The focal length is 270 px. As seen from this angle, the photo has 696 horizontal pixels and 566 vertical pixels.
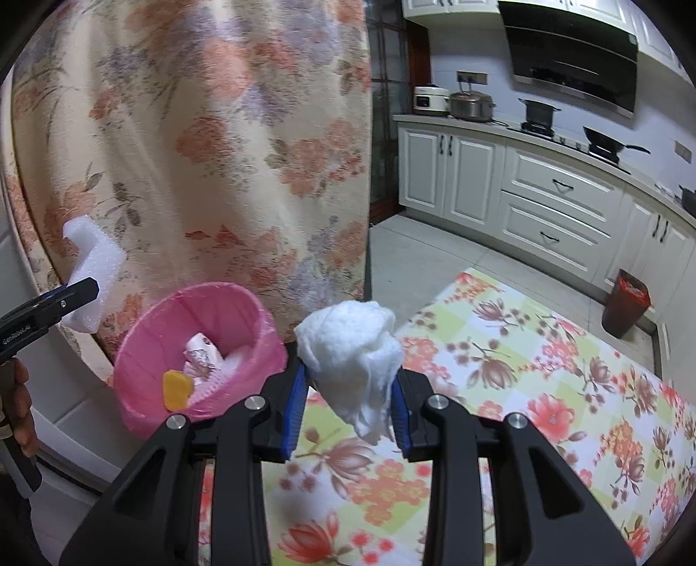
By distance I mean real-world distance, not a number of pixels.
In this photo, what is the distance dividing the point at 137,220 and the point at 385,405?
0.403 metres

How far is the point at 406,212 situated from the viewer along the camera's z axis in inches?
81.68

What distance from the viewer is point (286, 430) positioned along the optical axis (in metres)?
0.072

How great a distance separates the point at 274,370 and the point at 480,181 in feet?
5.246

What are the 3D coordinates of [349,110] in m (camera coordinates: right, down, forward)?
(0.005, -0.349, 0.452)

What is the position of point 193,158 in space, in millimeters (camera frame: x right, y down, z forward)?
(-215, -179, 300)

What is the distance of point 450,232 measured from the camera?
179.7cm

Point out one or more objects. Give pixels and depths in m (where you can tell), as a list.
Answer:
- crumpled white tissue wad [353, 348]: 0.096 m
- foam block [94, 270]
- floral cloth [522, 392]: 0.266 m
- dark red floor bin [627, 301]

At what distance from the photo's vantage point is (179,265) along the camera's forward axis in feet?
1.230

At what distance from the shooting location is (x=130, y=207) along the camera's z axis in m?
0.278

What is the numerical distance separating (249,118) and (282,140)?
0.256 feet

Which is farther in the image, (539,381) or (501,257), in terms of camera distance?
(501,257)

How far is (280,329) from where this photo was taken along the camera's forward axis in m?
0.529

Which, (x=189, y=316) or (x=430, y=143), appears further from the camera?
(x=430, y=143)

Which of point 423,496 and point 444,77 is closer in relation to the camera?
point 423,496

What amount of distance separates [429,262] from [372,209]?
2.285 ft

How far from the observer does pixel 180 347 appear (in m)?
0.389

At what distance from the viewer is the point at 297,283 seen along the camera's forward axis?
0.508m
